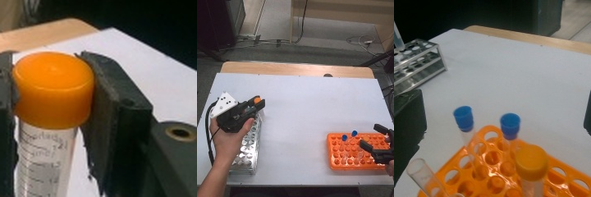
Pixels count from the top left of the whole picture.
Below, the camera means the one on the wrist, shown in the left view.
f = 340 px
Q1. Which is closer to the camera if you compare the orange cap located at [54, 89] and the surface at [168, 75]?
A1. The orange cap located at [54, 89]

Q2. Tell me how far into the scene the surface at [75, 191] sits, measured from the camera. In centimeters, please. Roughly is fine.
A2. ~34 cm

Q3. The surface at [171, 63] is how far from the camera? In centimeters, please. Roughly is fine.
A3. ~65 cm

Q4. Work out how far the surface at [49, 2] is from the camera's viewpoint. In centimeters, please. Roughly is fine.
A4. ~156 cm

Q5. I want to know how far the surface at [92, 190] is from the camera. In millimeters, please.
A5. ~352 mm

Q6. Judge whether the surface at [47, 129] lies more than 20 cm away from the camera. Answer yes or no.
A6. No

